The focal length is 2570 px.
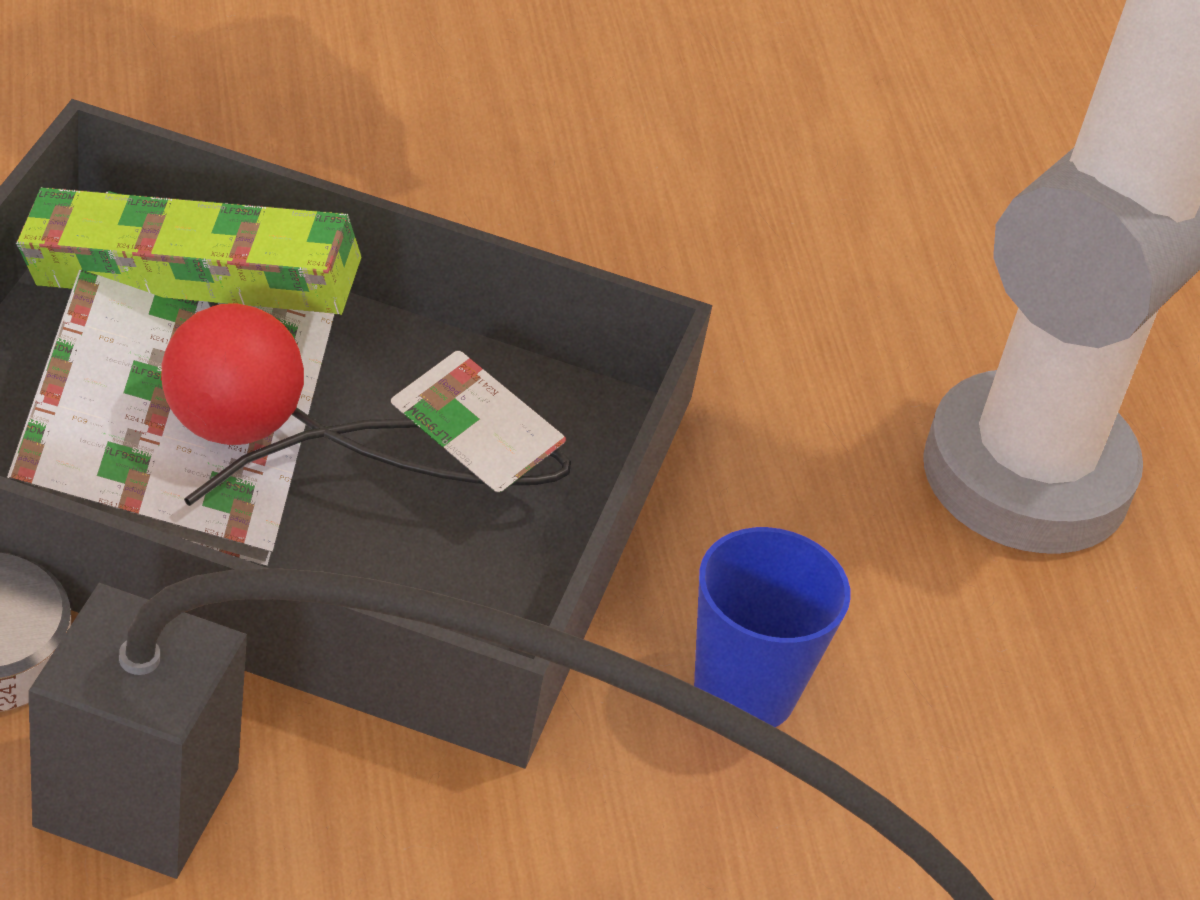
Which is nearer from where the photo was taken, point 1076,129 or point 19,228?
point 19,228

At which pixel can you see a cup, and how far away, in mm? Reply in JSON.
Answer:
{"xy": [770, 603], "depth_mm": 1362}

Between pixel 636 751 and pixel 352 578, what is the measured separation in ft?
0.904

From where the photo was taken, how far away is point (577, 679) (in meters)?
1.360

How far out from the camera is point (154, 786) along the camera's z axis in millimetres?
1190

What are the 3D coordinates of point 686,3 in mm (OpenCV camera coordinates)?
(61, -313, 1805)

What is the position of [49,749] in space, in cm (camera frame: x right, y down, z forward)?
(-25.6, 13.9, 119.7)

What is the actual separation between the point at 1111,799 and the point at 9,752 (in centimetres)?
56.8

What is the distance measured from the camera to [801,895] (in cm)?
128.2

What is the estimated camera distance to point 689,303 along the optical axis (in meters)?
1.469

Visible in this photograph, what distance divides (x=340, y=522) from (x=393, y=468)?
5.2 centimetres

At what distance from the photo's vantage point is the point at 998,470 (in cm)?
146.5

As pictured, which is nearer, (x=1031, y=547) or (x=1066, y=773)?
(x=1066, y=773)

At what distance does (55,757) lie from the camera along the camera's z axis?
3.936ft

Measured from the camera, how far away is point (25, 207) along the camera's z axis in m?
1.484

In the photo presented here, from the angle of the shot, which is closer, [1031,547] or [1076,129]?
[1031,547]

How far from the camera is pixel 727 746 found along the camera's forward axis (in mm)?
1342

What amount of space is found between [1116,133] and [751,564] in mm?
289
